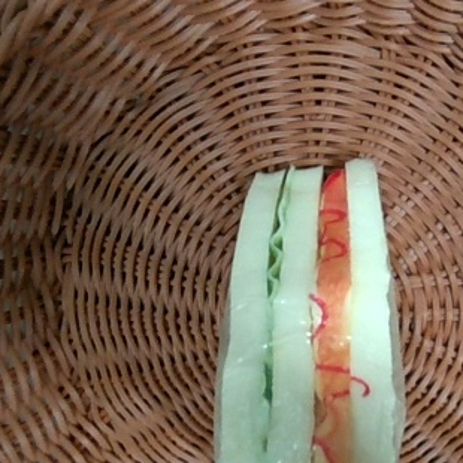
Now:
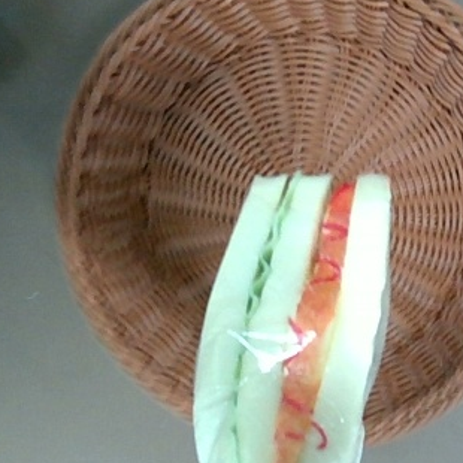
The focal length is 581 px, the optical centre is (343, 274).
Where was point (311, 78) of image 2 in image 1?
[335, 96]
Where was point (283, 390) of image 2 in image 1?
moved
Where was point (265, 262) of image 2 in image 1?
moved
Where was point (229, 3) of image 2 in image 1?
out of view
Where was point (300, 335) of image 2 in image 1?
moved
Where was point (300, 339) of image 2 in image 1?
moved
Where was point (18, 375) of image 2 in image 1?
out of view
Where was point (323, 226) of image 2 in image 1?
moved
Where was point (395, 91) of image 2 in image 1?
out of view
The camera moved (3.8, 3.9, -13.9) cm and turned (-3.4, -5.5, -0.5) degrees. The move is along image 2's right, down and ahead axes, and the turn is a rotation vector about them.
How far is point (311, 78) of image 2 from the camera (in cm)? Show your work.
Match in image 1: (335, 96)
Lens distortion: small
With the camera's turn undone = (335, 96) rotated by (3.4, 5.5, 0.5) degrees = (393, 57)
Shift in x = 393 - 311 = 82 px
Pixels from centre = 393 - 343 = 50 px
Depth = (focal length * move right - pixels from centre * move ahead) / shift = (581 * 3.8 - 50 * (-13.9)) / 82 = (2207.8 - (-695)) / 82 = 2902.8 / 82 = 35.4 cm
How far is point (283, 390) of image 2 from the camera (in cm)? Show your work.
Match in image 1: it moved, so can't triangulate
Depth ~ 14.0 cm
